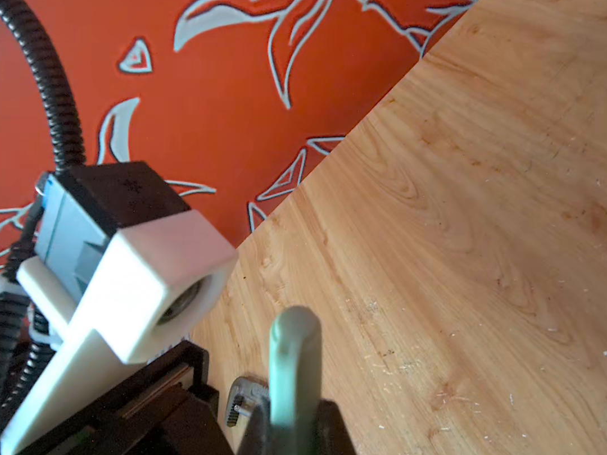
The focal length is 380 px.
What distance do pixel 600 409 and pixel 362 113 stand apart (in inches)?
17.24

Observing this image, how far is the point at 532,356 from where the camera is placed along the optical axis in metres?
0.30

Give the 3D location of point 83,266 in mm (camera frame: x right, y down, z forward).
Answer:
(-58, 9, 98)

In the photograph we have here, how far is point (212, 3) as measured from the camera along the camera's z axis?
0.42 metres

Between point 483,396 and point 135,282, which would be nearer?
point 135,282

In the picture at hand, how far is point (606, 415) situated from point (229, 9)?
1.606 ft

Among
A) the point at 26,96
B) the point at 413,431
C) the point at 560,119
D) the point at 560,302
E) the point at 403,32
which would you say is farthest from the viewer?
the point at 403,32

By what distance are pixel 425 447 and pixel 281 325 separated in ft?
0.96

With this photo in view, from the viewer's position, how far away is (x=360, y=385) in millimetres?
377

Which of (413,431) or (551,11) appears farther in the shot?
(551,11)

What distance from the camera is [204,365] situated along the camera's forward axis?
0.581ft

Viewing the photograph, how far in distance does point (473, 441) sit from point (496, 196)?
200mm

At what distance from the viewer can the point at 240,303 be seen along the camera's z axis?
0.54 metres

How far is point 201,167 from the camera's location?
540 millimetres

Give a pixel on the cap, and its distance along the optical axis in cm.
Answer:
(293,347), 8.4 cm

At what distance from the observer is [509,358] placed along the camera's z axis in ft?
1.01

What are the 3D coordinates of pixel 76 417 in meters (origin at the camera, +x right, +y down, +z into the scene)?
(-0.076, 0.059, 0.128)

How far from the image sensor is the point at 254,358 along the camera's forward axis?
18.84 inches
